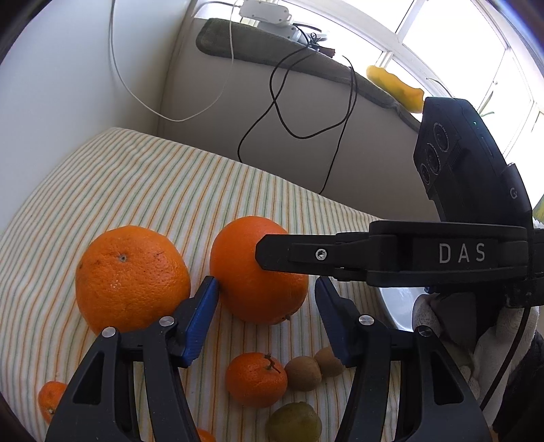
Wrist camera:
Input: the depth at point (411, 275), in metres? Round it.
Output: 0.05 m
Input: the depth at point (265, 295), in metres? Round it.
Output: 0.11 m
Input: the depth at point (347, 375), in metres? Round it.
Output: 0.13 m
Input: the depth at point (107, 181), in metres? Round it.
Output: 0.16 m
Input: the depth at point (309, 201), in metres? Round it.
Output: 0.26 m
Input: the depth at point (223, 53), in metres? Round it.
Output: 0.28 m
